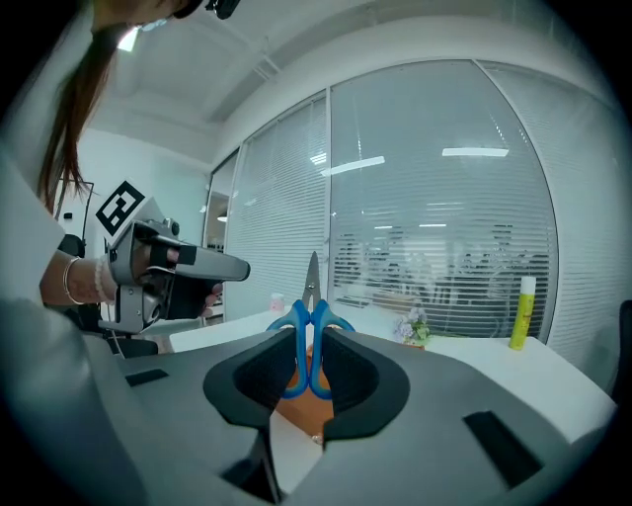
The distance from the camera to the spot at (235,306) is 1162 millimeters.
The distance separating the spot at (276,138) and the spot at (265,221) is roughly 732 millimeters.
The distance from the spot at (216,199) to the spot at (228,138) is 871 millimeters.
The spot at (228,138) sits 1588 millimeters from the camera.
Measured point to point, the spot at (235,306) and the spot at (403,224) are 1348 millimeters apart.
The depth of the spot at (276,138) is 1039 millimeters.
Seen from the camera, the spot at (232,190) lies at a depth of 1311 millimeters.
